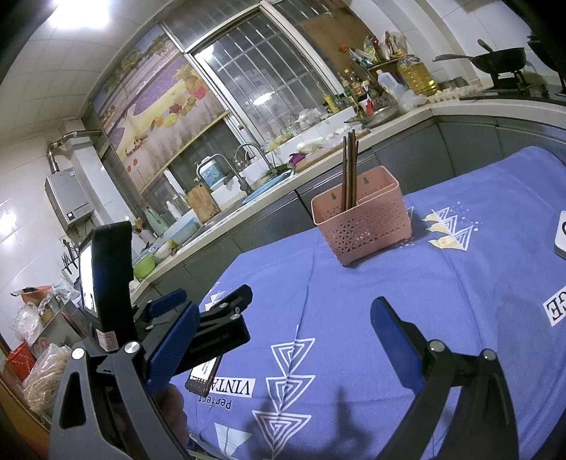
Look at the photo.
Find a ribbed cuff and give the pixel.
I don't see any ribbed cuff in this image.
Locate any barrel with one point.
I can't see the barrel here.
Which is further into the scene, the chopsticks or pixel (169, 197)? Reply in plain English.
The farther one is pixel (169, 197).
Say which is more distant from the camera: the phone seen at (203, 375) or pixel (218, 331). Reply in plain English.
The phone seen at (203, 375) is farther.
Compute the depth of pixel (185, 108) in camera coordinates. (in inches) Round it. Reply in plain English.
It's roughly 50 in from the lens.
